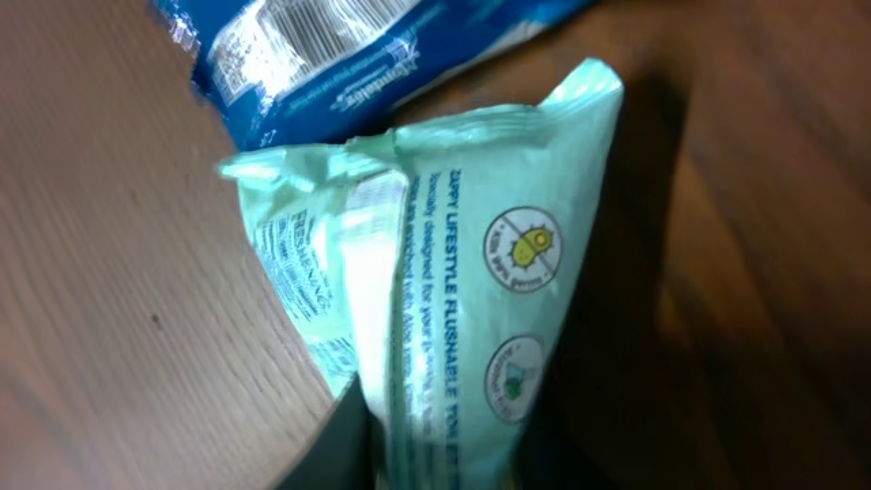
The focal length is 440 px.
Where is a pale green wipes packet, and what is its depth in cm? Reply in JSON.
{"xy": [418, 225], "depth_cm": 6.7}
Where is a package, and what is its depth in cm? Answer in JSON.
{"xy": [309, 63], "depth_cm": 8.8}
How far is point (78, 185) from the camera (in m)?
0.144
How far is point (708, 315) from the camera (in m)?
0.090
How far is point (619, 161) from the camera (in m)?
0.092
